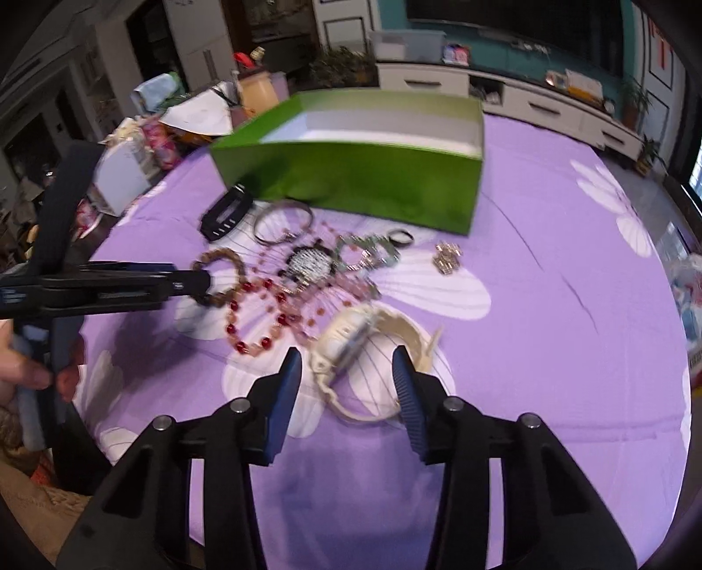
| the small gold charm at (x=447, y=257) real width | 2.2 cm |
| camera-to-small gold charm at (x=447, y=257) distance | 19.0 cm |
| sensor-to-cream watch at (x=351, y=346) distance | 13.2 cm |
